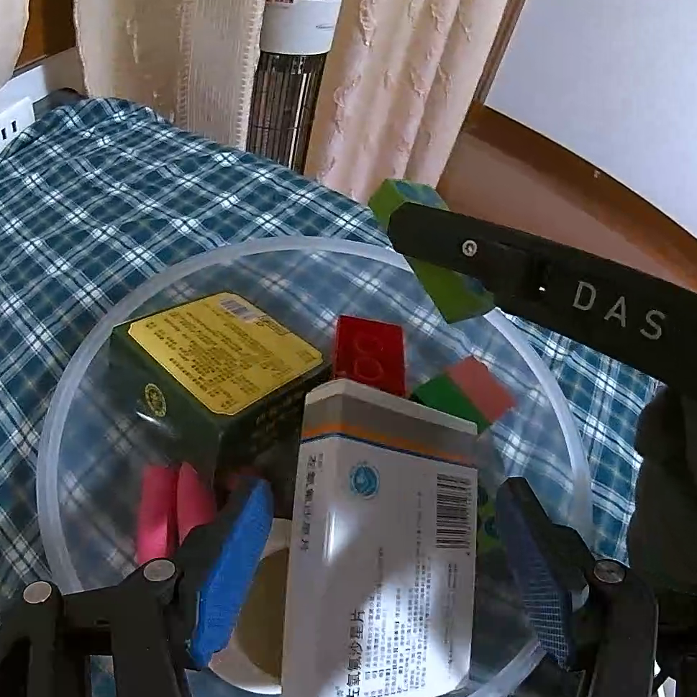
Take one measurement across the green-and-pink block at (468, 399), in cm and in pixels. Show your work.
Real size ~ 3.1 cm
Edges: (441, 372), (493, 424)
Size in pixels = sqrt((493 - 441)**2 + (424 - 372)**2) = 74 px
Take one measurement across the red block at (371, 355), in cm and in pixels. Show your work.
Real size ~ 3.1 cm
Edges: (334, 348), (404, 362)
Size in pixels = sqrt((404 - 334)**2 + (362 - 348)**2) = 71 px
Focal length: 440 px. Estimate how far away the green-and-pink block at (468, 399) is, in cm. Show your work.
Depth = focal length * real size / size in pixels = 440 * 3.1 / 74 = 18.4 cm
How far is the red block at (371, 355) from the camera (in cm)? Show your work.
Depth = focal length * real size / size in pixels = 440 * 3.1 / 71 = 19.2 cm
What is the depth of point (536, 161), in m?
2.234
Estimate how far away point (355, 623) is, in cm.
10.8
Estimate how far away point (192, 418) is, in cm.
13.8
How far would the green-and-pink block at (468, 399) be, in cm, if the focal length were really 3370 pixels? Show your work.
Depth = focal length * real size / size in pixels = 3370 * 3.1 / 74 = 141.2 cm
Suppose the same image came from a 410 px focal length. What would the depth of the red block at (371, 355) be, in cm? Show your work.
Depth = focal length * real size / size in pixels = 410 * 3.1 / 71 = 17.9 cm
